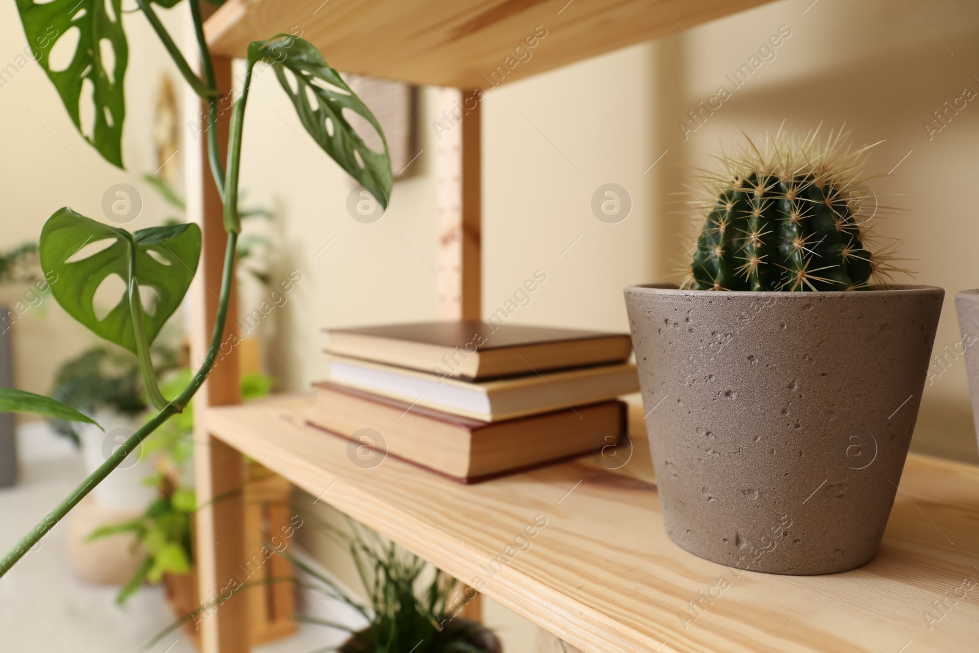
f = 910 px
Before the grasp: does the gray concrete pot located at <781, 418> fit within a 9 cm grip aperture?
no

Tell me the distance between the camera and the stack of books. In cm, please.
~51.7 cm

How long is the brown hardcover book located at <466, 436> please? In cm, please.
~18.2 cm

What's the camera depth reading for the brown hardcover book located at <466, 436>? In cm, please.
~50.7 cm

